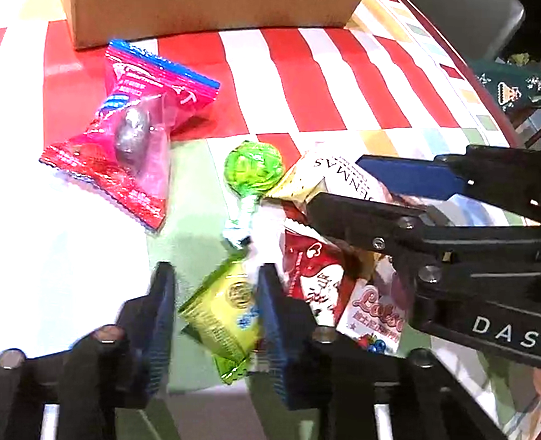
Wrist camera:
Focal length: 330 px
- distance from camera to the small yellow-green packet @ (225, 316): 10.8 centimetres
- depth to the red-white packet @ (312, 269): 12.5 centimetres
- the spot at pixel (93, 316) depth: 10.8 centimetres
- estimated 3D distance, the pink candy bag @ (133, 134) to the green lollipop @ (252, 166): 5.0 centimetres
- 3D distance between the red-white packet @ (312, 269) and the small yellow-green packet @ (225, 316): 3.7 centimetres
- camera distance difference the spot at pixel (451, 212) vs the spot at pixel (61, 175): 8.3 centimetres
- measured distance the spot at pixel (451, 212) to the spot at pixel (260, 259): 14.7 centimetres
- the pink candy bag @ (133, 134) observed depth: 12.0 centimetres
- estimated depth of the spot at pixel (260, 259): 14.3 centimetres
